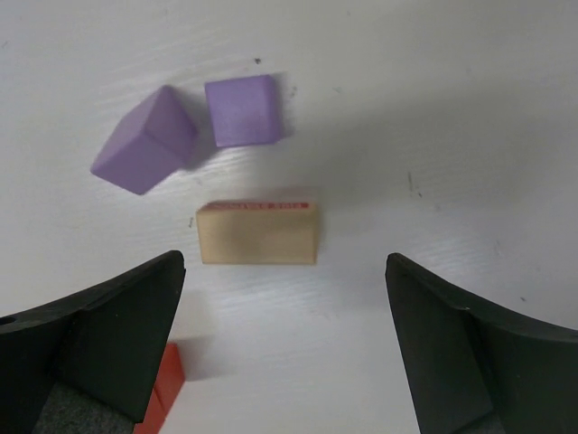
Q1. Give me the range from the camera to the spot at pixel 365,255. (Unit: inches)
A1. About 7.3 in

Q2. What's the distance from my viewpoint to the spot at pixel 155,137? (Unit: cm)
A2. About 13.5 cm

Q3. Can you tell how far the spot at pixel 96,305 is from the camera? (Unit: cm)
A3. About 8.8 cm

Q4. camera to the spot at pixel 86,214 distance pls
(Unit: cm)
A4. About 19.5 cm

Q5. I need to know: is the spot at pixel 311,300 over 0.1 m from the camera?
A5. Yes

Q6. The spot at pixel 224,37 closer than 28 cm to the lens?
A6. Yes

